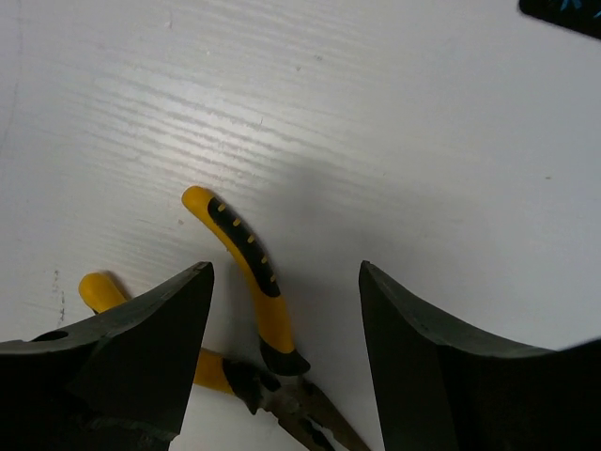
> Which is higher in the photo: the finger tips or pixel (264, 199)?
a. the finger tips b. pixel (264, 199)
b
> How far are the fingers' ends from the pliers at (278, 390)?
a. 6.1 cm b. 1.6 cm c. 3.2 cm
a
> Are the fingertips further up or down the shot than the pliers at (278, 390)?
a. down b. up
b
